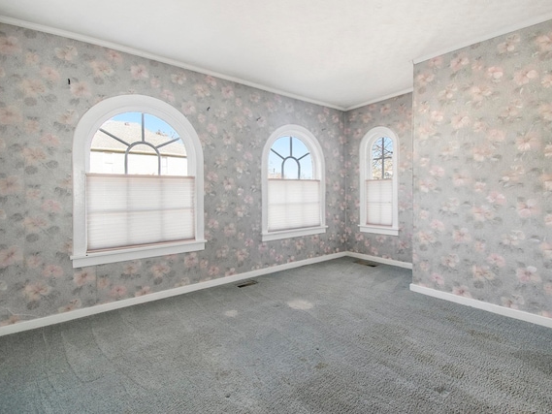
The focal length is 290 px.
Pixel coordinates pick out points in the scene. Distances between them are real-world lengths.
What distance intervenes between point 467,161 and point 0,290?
15.0 ft

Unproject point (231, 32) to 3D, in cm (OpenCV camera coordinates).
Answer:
(-42, -166, 274)

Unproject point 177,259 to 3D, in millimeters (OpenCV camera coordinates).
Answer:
(-1170, 620, 3396)

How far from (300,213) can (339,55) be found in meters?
2.41

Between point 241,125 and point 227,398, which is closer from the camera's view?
point 227,398

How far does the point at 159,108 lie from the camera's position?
10.6 feet

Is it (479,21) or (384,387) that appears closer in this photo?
(384,387)

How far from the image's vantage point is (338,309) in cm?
295

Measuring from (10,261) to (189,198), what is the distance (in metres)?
1.73

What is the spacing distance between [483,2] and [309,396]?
3218 mm

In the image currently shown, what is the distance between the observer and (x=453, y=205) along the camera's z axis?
3126 millimetres

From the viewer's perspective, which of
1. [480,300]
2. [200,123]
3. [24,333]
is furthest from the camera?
[200,123]

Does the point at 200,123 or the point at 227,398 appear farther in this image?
the point at 200,123

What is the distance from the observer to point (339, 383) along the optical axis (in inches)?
71.7

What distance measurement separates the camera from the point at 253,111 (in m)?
4.05

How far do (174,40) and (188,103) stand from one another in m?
0.71

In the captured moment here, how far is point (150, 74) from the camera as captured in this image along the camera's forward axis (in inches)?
125

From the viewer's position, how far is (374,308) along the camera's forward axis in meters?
2.97

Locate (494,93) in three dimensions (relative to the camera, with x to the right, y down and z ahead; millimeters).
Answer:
(2117, -1100, 2814)

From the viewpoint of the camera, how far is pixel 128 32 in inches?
108

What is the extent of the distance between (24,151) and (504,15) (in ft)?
14.4

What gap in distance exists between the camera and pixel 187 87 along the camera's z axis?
3437mm

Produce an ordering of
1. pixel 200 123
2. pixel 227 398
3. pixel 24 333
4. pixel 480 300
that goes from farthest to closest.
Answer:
pixel 200 123
pixel 480 300
pixel 24 333
pixel 227 398
